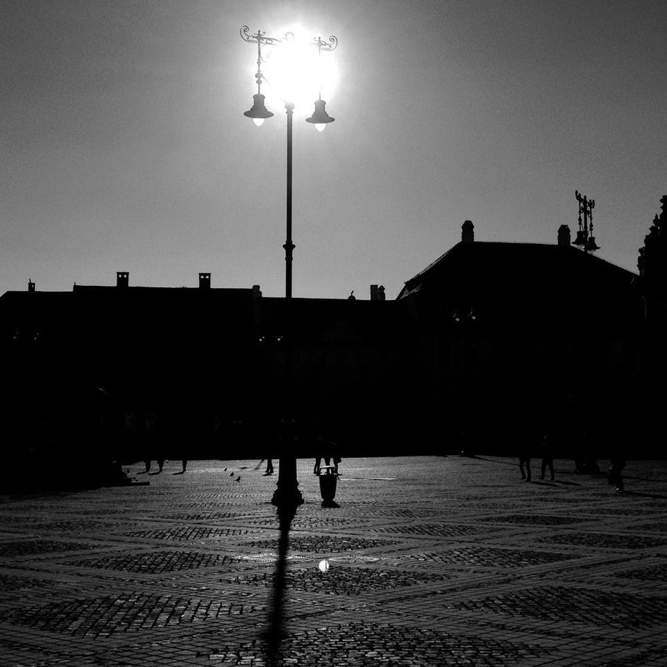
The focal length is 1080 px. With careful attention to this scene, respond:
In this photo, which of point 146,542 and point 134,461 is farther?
point 134,461

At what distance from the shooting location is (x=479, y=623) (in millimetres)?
8738

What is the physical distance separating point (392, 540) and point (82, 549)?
167 inches

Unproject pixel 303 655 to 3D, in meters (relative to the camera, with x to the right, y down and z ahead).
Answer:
(-0.21, 2.25, 7.59)

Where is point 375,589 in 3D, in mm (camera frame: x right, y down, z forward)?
(409, 2479, 10474)

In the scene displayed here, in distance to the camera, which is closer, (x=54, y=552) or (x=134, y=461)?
(x=54, y=552)

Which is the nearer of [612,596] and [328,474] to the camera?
[612,596]

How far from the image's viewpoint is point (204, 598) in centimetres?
1007

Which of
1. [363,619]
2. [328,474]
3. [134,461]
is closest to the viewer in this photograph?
[363,619]

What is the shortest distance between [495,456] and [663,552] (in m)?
36.1

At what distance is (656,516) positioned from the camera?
737 inches

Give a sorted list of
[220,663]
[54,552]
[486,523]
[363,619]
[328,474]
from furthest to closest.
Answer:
[328,474], [486,523], [54,552], [363,619], [220,663]

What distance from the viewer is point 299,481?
110 feet

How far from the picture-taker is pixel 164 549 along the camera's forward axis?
14151 mm

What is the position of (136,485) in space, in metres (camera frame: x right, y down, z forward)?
(-5.58, 4.31, 30.69)

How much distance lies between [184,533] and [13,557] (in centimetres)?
353

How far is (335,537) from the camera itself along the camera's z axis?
617 inches

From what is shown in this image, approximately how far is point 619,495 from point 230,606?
53.8 feet

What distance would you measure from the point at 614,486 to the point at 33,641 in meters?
21.3

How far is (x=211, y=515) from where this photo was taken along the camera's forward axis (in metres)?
20.2

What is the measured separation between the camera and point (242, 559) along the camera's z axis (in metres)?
13.0

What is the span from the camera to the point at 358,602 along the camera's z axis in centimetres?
977

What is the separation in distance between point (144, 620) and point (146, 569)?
3169mm
